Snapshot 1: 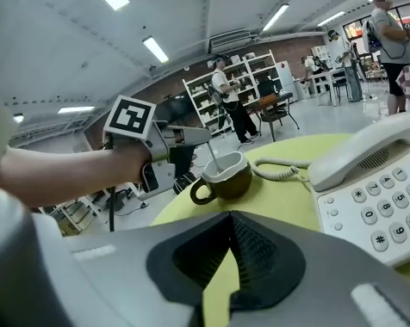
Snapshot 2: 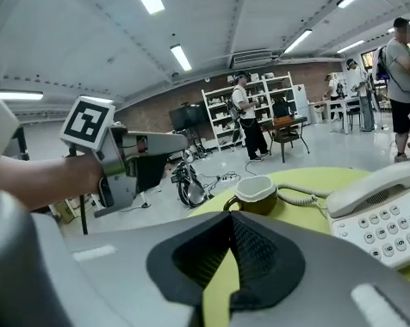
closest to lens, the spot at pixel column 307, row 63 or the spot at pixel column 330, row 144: the spot at pixel column 330, row 144
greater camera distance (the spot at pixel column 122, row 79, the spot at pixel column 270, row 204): the spot at pixel column 122, row 79
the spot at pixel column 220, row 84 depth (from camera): 365.0 cm
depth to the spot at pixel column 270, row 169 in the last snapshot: 176.7 cm
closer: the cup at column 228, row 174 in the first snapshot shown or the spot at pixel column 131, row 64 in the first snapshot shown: the cup at column 228, row 174 in the first snapshot shown
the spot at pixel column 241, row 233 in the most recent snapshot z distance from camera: 8.9 cm
